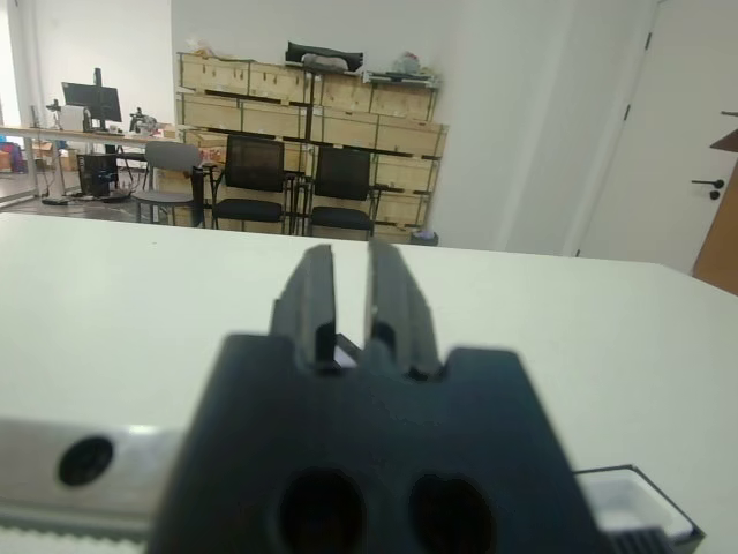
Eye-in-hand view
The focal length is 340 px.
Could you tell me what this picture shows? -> A blurry dark gripper reaches over a large white table, with chairs, stacked wooden crates, a desk with a monitor and a white door in the room beyond.
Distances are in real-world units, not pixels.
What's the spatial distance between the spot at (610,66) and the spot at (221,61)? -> 110.9 inches
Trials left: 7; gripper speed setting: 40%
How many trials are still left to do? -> There are 7 trials left.
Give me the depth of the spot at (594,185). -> 106.5 inches
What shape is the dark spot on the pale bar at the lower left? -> It is round, like a slightly stretched circle.
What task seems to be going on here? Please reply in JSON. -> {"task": "unclear", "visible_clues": "a gripper is held over a mostly empty white table, with a small dark object near its fingertips and a dark-rimmed tray-like object to the right"}
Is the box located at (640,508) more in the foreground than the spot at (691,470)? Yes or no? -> yes
